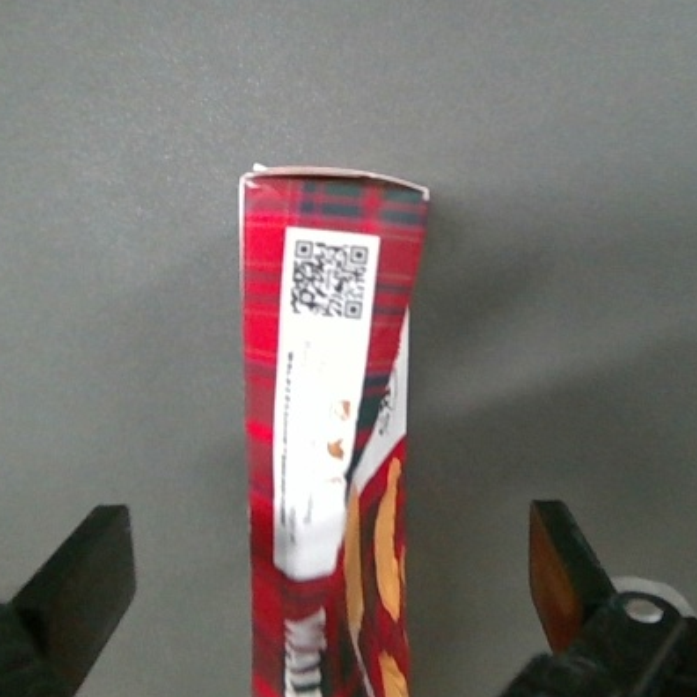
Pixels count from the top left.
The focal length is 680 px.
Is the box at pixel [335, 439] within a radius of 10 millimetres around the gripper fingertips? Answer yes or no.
no
